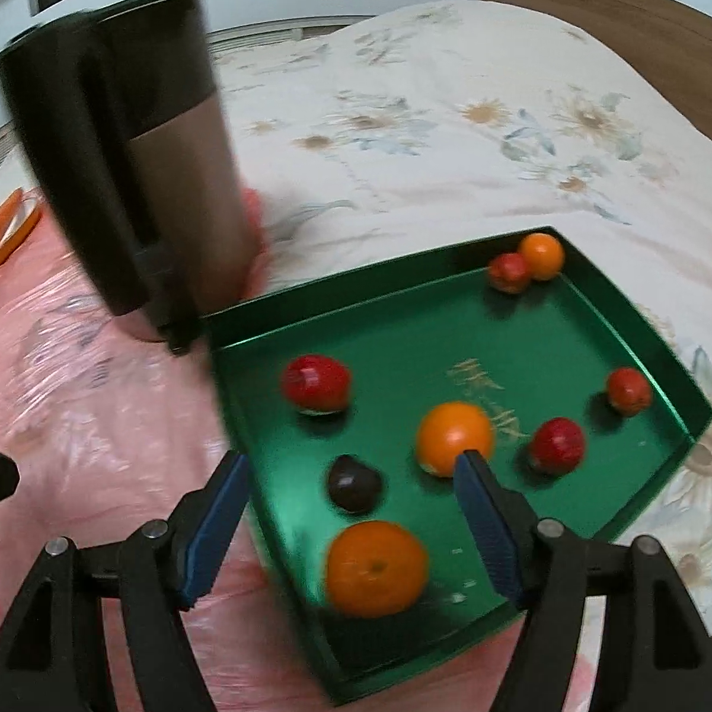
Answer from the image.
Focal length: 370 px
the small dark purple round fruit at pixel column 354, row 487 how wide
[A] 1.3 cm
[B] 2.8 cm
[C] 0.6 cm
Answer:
B
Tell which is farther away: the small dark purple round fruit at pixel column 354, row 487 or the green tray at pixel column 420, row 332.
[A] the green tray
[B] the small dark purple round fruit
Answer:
A
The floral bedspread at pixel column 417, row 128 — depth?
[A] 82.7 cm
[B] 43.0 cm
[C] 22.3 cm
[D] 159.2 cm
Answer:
B
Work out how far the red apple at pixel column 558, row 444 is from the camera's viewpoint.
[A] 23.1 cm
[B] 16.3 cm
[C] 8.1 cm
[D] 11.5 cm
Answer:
B
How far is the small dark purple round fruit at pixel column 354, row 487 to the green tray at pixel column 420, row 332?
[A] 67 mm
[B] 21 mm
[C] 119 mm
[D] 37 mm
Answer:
C
